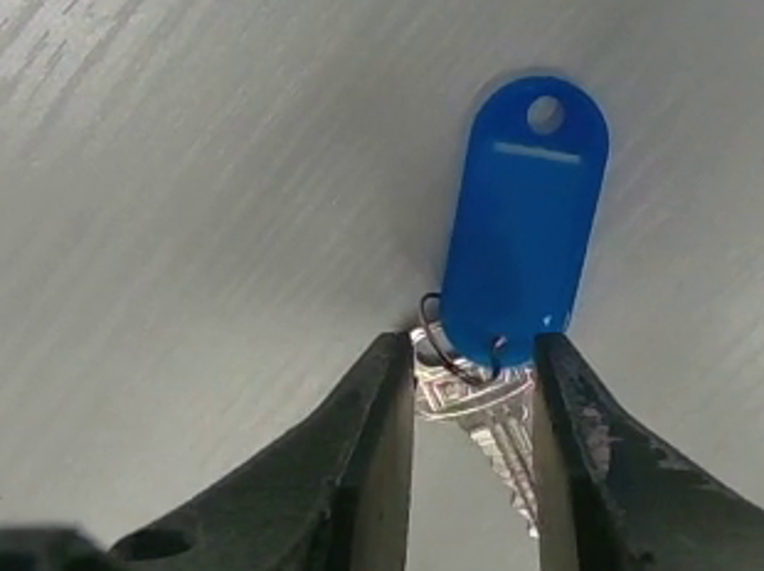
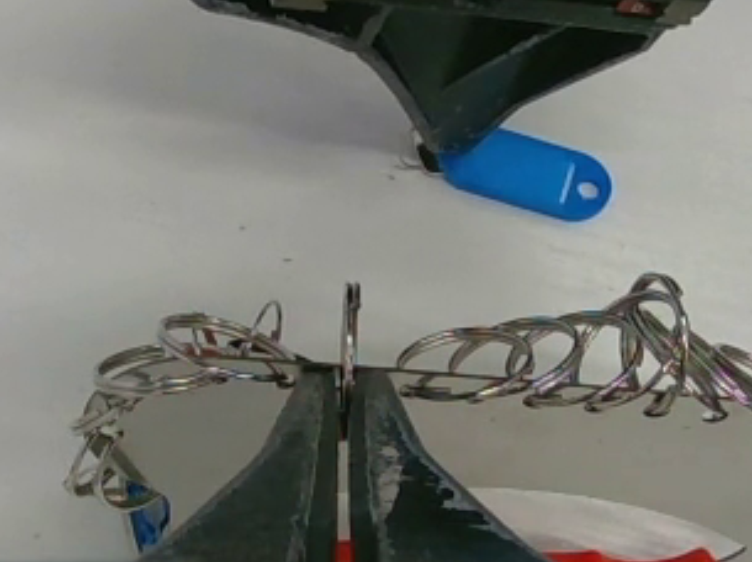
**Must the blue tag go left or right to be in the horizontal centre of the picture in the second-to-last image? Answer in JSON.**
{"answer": "left"}

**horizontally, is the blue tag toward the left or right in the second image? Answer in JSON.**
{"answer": "right"}

